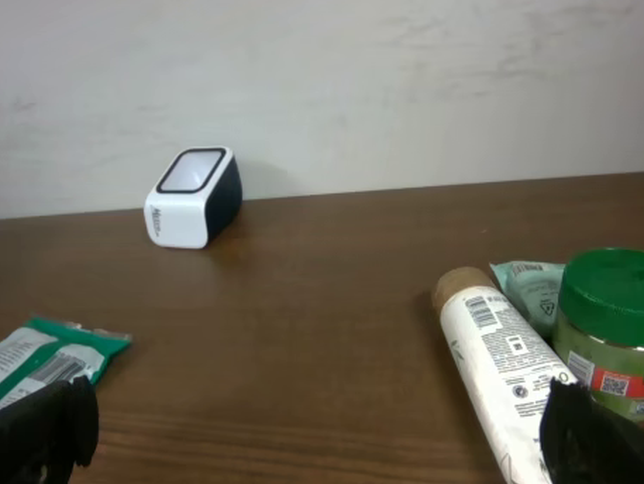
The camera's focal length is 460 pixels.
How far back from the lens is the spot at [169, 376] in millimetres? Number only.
363
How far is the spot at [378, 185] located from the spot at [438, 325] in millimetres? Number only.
295
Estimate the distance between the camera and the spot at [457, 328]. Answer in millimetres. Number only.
308
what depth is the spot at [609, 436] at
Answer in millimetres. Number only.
74
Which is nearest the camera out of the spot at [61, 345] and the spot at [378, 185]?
spot at [61, 345]
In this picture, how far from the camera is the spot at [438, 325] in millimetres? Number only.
375
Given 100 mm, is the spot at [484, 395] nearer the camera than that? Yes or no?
No.
